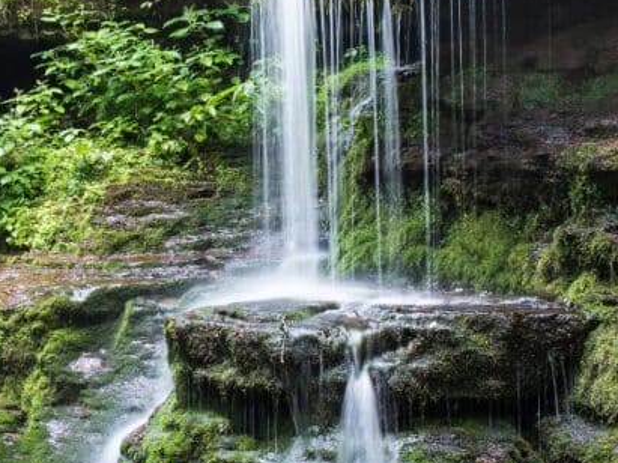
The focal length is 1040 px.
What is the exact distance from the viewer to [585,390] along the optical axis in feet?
19.0

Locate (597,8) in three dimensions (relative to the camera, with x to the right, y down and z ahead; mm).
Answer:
(2504, -1971, 9576)

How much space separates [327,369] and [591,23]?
5.18m

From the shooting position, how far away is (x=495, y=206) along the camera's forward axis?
8384mm

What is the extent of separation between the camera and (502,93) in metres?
9.53

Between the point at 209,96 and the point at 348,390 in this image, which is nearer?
the point at 348,390

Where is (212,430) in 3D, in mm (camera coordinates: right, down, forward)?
(-556, 1139, 5958)

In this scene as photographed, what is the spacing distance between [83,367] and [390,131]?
11.0ft

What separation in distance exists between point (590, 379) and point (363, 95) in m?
4.38

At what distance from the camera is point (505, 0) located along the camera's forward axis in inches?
372

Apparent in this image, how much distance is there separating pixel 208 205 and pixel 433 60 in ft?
7.86

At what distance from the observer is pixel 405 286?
8.46 meters

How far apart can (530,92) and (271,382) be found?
4.75 meters

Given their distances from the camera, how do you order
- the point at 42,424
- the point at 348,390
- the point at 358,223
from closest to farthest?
the point at 348,390 → the point at 42,424 → the point at 358,223

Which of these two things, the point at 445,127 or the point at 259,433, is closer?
the point at 259,433

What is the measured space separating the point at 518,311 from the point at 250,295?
2595mm

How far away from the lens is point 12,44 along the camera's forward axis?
1172 centimetres

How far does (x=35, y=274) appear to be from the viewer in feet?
28.4

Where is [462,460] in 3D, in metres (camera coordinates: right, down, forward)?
(0.77, 1.18, 5.54)

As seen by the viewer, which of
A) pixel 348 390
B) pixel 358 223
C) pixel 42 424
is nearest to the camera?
pixel 348 390

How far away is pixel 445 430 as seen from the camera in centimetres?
570

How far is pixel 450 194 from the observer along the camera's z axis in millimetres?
8630

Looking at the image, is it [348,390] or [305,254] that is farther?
[305,254]
